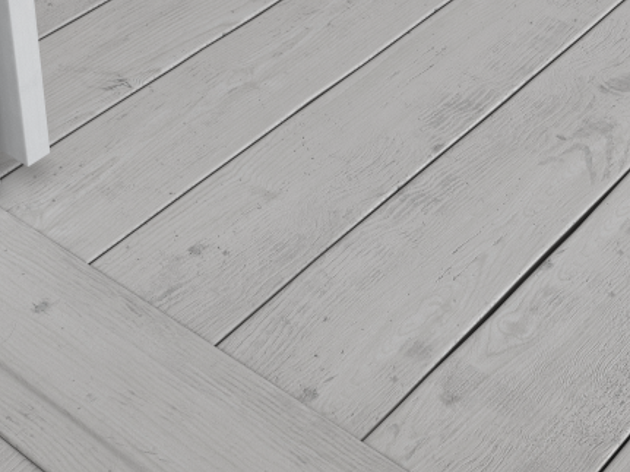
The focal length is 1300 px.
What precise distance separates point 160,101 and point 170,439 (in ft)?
1.68

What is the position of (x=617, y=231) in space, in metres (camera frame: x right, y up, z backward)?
(0.31, 0.01, -1.40)

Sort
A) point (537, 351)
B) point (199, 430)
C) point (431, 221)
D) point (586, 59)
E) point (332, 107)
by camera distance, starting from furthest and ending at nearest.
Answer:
point (586, 59) → point (332, 107) → point (431, 221) → point (537, 351) → point (199, 430)

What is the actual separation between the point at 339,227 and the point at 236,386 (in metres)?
0.25

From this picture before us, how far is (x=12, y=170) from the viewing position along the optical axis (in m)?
1.43

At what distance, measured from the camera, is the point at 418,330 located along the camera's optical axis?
4.19 ft

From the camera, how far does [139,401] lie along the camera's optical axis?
46.6 inches

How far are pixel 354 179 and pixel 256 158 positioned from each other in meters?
0.11

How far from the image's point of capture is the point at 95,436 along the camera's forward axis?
115 centimetres

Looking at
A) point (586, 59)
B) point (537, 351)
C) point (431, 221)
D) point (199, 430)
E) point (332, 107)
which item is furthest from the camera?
point (586, 59)

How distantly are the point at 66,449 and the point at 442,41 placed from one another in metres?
0.77

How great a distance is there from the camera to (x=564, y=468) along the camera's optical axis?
1.16 metres

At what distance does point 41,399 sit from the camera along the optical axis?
118 cm

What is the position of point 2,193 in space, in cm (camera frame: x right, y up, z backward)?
(-34, 5, -140)

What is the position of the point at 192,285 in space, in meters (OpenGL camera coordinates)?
(-0.12, -0.05, -1.31)

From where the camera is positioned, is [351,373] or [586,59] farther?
[586,59]

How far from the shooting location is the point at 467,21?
1695 mm

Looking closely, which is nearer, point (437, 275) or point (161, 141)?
point (437, 275)

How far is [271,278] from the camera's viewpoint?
4.33ft

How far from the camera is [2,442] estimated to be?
1.15 meters

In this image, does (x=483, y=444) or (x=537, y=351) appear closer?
(x=483, y=444)

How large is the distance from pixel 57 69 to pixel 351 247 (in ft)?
1.54

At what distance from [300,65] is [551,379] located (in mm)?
551
